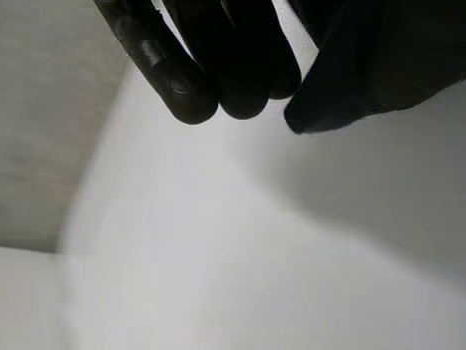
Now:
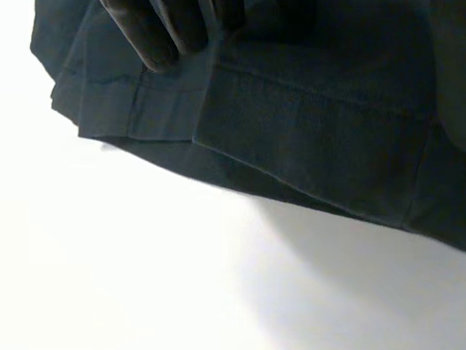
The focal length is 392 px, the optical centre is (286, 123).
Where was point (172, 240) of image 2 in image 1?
out of view
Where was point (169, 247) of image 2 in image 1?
out of view
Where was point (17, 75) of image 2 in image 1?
[162, 201]
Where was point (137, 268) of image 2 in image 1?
out of view
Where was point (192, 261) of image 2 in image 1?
out of view
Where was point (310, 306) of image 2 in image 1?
out of view
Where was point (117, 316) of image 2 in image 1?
out of view
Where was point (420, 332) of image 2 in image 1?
out of view
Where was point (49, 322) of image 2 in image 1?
out of view
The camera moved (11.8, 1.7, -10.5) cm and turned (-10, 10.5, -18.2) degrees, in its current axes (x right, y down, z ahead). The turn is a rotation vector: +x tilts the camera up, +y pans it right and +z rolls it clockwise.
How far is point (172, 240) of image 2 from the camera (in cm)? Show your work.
Same point in image 1: out of view, so can't triangulate
Estimated depth ≈ 26.6 cm
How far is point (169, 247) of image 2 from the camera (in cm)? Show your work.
Same point in image 1: out of view, so can't triangulate
Estimated depth ≈ 26.5 cm
